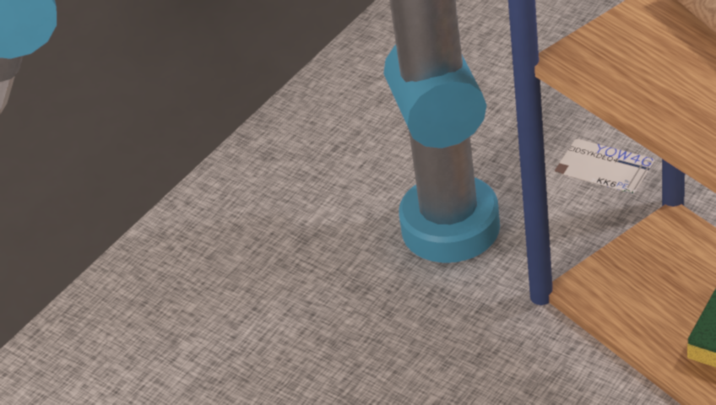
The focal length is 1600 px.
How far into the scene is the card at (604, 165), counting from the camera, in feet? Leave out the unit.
5.2

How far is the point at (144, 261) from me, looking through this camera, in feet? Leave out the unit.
5.2

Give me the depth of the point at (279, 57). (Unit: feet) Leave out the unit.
9.3

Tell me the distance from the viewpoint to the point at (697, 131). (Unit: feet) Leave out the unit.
4.0

